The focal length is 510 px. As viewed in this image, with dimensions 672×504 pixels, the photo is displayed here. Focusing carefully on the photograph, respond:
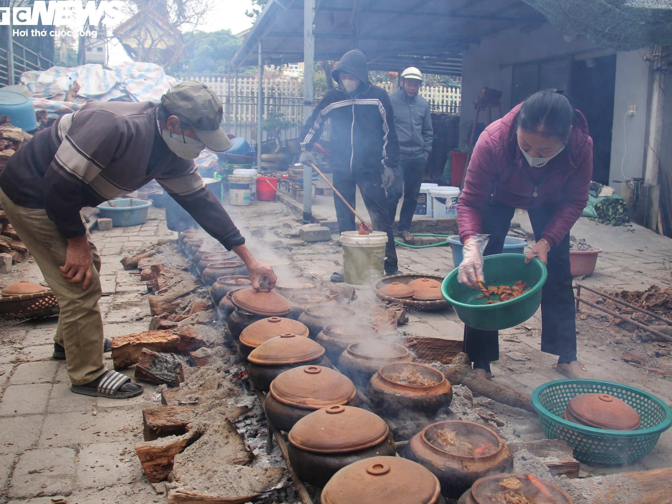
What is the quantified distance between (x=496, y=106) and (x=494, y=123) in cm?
961

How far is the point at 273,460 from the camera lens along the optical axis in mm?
2267

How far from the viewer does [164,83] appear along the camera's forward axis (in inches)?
547

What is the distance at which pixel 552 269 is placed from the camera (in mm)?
3070

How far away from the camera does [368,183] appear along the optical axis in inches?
221

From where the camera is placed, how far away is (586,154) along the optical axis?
8.98 feet

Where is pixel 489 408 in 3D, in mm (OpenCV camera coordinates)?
(869, 886, 2849)

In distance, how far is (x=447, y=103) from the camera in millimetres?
22786

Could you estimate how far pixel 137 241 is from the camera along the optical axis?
26.1 feet

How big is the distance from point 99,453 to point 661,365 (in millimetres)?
3689

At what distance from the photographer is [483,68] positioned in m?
12.6

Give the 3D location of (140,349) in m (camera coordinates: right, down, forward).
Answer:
(-1.33, 0.66, 3.51)

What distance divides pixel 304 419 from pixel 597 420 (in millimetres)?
1356

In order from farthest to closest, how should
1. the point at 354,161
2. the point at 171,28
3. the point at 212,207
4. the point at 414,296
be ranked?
1. the point at 171,28
2. the point at 354,161
3. the point at 414,296
4. the point at 212,207

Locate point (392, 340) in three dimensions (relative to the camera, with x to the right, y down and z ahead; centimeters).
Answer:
(36, 55, 316)

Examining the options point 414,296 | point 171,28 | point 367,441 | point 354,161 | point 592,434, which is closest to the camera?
point 367,441

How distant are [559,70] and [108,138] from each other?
994 centimetres

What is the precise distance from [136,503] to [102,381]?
1.15 metres

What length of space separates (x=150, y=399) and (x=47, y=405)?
0.57 m

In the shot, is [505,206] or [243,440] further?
[505,206]

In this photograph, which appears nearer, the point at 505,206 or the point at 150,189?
the point at 505,206

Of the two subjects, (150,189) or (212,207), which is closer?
(212,207)

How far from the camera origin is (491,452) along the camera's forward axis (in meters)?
1.85
